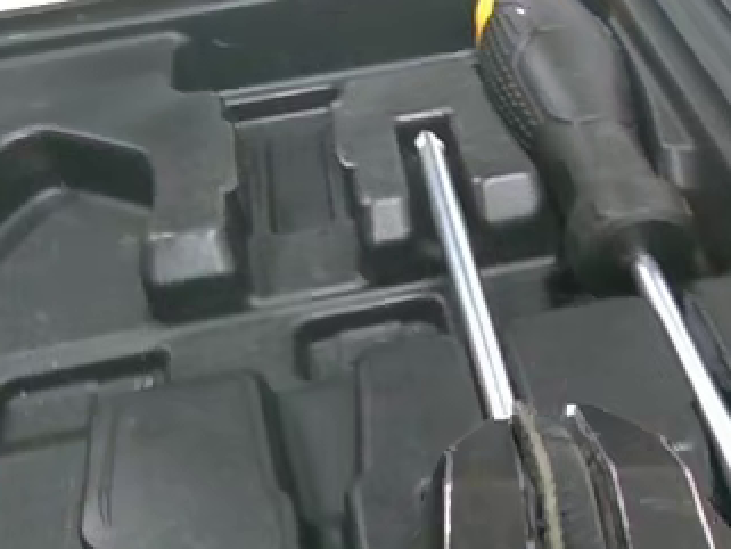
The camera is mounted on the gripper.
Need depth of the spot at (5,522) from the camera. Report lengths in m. 0.133
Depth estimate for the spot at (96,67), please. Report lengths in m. 0.199
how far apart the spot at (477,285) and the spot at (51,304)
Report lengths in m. 0.076
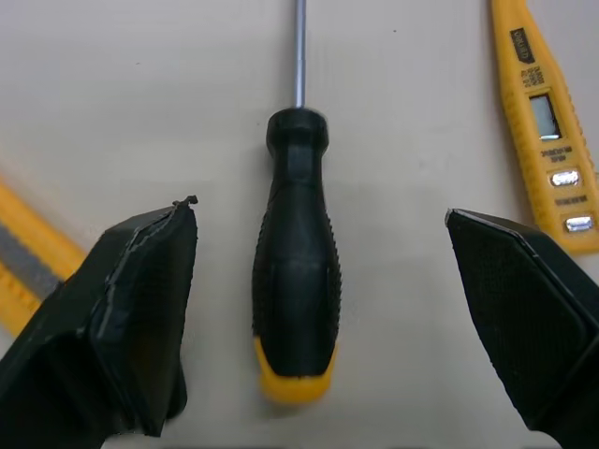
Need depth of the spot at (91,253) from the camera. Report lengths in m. 0.064
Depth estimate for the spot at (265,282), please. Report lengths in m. 0.101
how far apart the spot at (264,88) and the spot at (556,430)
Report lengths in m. 0.132
